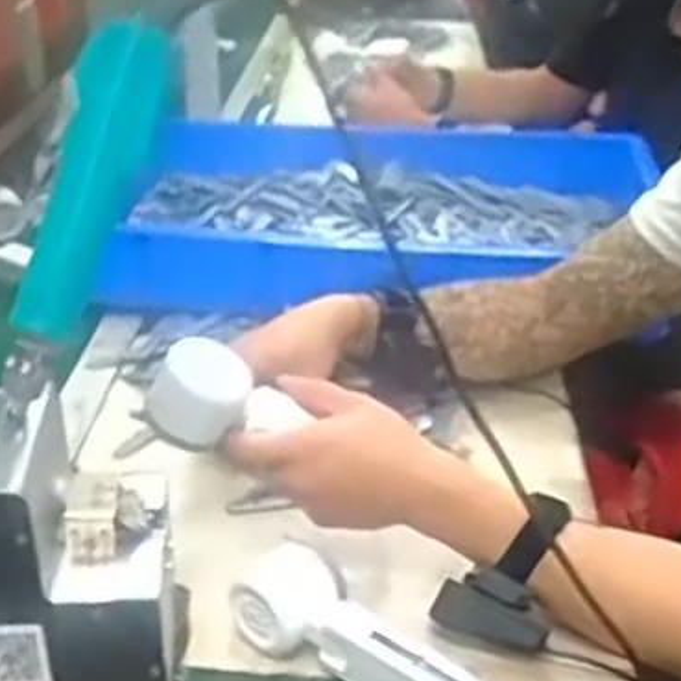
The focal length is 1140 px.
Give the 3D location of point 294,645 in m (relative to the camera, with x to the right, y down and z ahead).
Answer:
(-0.027, 0.180, 0.656)

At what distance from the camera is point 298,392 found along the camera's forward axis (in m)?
0.738

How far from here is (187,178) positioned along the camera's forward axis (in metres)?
1.369

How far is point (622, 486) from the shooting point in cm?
139.3

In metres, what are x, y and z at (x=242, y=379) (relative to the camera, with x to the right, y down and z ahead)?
(-0.062, 0.025, 0.714)

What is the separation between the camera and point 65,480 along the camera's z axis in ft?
2.024

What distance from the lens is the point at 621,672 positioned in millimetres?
664

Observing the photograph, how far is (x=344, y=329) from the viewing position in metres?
0.879

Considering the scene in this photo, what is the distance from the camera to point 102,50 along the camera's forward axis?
564 mm

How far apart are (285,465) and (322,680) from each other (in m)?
0.135

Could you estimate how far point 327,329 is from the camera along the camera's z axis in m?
0.876

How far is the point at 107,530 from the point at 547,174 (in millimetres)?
939

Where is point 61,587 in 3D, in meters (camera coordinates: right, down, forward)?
(-0.139, 0.123, 0.550)

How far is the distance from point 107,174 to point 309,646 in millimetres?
291

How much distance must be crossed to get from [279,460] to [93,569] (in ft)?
0.569

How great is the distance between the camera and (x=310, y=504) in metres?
0.712
